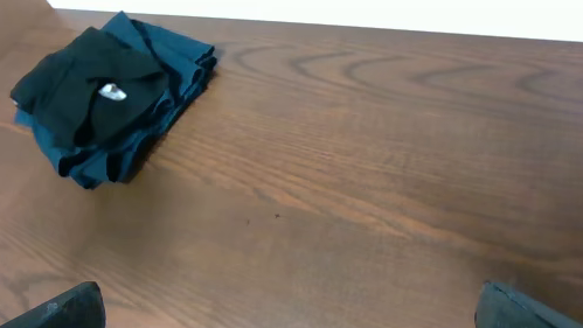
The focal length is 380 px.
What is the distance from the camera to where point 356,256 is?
0.422 meters

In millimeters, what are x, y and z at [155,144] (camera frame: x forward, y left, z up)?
(589, 211, 31)

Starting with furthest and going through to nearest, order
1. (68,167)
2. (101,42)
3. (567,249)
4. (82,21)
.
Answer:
1. (82,21)
2. (101,42)
3. (68,167)
4. (567,249)

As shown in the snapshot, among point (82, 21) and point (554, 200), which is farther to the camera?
point (82, 21)

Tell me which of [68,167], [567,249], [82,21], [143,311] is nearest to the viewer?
[567,249]

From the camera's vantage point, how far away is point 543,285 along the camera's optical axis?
1.204 feet

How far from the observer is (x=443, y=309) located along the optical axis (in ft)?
1.225

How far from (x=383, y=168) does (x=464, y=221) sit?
11.2 cm

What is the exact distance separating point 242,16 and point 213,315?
54.0 cm

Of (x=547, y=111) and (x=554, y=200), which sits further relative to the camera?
(x=547, y=111)

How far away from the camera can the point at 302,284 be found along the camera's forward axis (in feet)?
1.371

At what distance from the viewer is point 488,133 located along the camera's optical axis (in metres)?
0.474

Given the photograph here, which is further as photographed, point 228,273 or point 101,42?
point 101,42

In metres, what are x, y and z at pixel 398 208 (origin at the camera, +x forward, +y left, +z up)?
(0.445, -0.126, -0.052)

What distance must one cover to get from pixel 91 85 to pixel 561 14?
0.640 meters

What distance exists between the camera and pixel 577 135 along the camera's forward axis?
1.466 ft

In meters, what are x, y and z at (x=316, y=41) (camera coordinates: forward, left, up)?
(0.641, -0.041, 0.205)

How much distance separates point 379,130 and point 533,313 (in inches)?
17.72

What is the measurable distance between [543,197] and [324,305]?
0.268m

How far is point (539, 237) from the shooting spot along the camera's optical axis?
15.47 inches

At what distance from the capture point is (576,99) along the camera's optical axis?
1.554 feet

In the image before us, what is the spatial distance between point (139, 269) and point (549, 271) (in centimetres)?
45.9

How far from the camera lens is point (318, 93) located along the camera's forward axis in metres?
0.574
